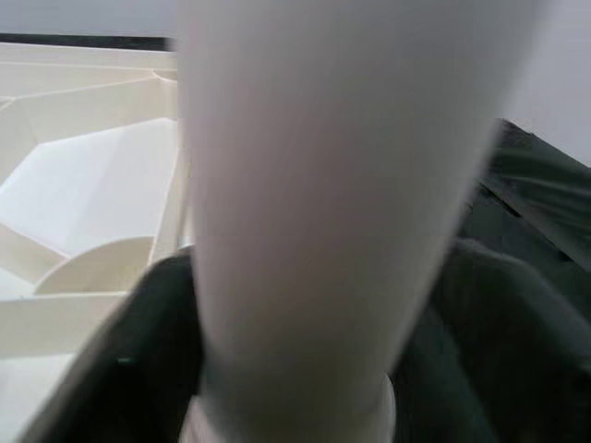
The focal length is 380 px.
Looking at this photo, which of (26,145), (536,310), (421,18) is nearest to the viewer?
(421,18)

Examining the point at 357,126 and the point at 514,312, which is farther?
the point at 514,312

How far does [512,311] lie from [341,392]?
0.03 meters

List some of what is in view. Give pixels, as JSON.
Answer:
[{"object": "leg", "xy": [305, 203]}]

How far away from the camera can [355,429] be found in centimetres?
7.5

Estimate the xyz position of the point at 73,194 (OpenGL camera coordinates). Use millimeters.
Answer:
(-127, 13, -213)

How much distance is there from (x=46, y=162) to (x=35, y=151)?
20 millimetres

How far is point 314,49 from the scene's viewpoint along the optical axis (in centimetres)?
4.1

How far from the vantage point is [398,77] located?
0.137 feet

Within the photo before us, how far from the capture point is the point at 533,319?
62mm

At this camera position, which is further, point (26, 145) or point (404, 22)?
point (26, 145)

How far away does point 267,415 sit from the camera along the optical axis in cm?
6.8

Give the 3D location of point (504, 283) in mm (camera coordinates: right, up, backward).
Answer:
(38, -12, -68)

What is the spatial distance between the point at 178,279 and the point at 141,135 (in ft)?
0.77

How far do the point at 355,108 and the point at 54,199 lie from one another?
21.6cm

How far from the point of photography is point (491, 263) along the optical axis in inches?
2.86

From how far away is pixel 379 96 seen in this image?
0.04 meters

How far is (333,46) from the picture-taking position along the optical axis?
0.04 m
